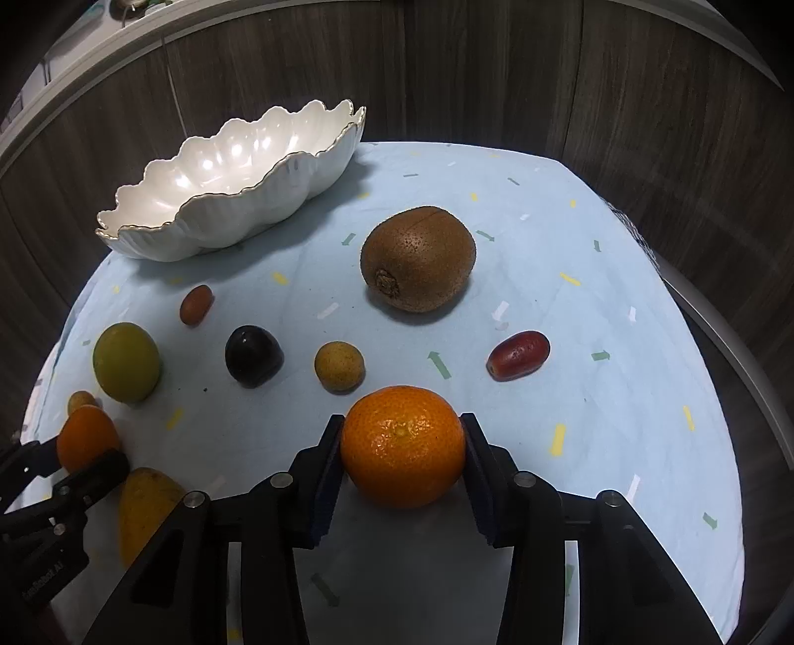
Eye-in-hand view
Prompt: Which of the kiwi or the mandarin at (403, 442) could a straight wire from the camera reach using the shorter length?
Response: the mandarin

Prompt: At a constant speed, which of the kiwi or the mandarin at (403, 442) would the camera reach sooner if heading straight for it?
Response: the mandarin

